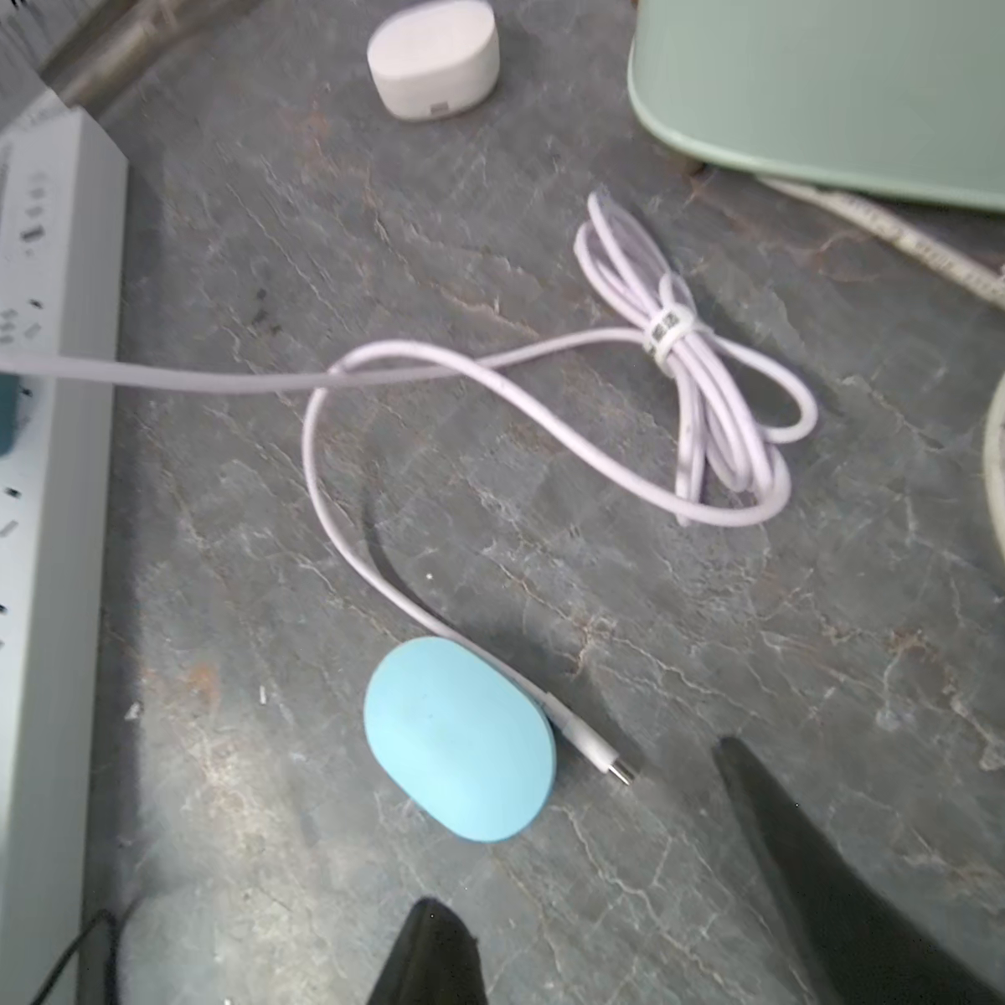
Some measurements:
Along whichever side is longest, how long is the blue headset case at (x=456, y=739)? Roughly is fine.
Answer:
55 mm.
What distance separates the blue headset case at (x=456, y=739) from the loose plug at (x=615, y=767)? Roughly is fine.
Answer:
53 mm.
